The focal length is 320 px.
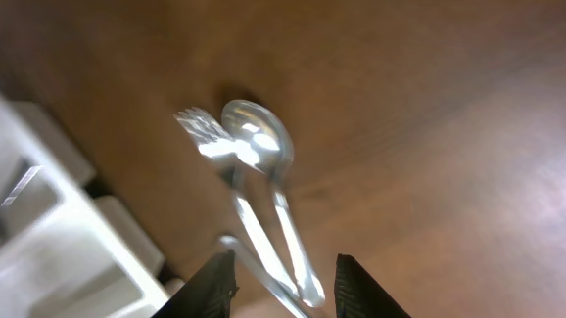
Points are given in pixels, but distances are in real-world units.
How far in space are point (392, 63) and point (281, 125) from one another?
0.09 m

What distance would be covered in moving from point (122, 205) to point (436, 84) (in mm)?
284

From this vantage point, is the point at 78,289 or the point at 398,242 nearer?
the point at 398,242

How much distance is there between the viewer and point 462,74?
0.20m

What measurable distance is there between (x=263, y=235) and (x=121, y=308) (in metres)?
0.14

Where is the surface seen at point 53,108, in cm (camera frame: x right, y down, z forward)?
(-20.7, -4.6, 28.1)

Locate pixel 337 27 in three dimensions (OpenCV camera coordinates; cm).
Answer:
(3.6, -8.7, 20.9)

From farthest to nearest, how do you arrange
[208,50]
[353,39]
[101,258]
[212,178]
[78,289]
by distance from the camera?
[78,289]
[101,258]
[212,178]
[208,50]
[353,39]

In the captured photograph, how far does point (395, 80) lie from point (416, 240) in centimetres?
12.5

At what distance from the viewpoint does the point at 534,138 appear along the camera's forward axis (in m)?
0.21

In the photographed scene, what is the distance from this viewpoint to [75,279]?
0.35 m

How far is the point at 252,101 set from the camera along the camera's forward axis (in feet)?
0.78

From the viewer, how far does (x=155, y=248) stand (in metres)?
0.31

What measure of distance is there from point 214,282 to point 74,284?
1.207 feet

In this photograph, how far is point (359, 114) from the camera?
22.5 centimetres

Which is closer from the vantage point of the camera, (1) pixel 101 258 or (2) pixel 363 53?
(2) pixel 363 53

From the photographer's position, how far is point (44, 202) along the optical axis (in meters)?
0.32

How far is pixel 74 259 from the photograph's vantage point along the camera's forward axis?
33.8cm

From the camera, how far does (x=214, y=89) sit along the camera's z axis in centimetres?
24.2

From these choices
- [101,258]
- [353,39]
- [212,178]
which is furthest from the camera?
[101,258]

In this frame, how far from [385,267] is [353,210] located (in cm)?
5.7

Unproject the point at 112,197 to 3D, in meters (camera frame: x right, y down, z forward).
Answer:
(-0.160, 0.036, 0.295)

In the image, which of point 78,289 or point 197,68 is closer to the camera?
point 197,68
